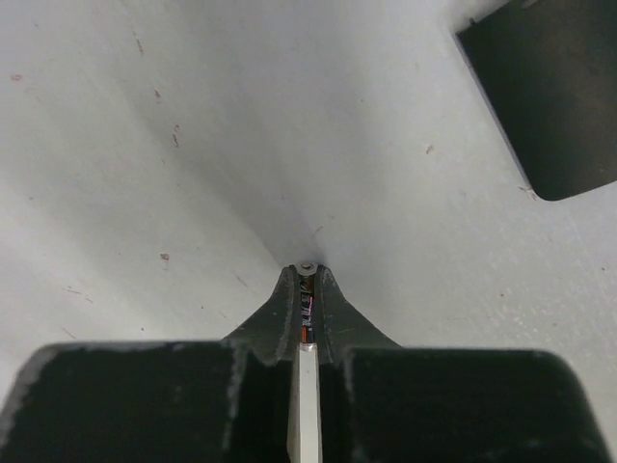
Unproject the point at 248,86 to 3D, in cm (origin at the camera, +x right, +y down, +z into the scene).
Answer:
(-2.1, -4.7, 12.0)

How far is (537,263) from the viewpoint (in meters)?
0.126

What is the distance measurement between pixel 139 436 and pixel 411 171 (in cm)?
10.8

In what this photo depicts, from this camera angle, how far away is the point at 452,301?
0.142 m

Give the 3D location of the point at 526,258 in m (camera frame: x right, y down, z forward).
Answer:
(0.072, 0.008, 0.126)

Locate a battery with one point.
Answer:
[307, 309]

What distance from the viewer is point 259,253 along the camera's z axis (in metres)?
0.153

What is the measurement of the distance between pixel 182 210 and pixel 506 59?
12.2 centimetres

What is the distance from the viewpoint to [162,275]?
0.572 feet

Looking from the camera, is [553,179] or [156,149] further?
[156,149]

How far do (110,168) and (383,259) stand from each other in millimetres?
114

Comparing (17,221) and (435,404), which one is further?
(17,221)

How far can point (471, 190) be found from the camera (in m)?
0.119

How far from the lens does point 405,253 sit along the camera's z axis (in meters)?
0.136

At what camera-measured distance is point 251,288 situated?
0.164 metres

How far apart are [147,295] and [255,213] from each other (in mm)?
81

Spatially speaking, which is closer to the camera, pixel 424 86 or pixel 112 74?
pixel 424 86

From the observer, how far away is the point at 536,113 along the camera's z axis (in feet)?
0.328
